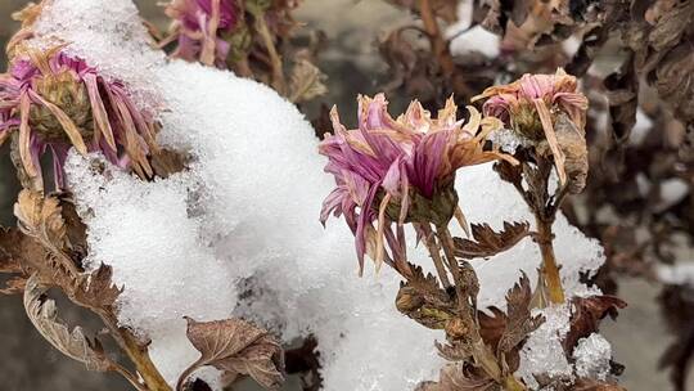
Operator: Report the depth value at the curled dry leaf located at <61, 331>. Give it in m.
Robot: approximately 0.431 m
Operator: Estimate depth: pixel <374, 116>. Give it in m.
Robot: approximately 0.400 m
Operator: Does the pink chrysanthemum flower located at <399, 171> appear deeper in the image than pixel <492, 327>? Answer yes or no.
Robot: no
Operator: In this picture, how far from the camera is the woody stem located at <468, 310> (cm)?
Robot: approximately 41.6 cm
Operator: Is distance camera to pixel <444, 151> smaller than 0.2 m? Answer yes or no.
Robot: no
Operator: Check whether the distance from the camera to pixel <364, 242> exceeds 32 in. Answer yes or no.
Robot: no
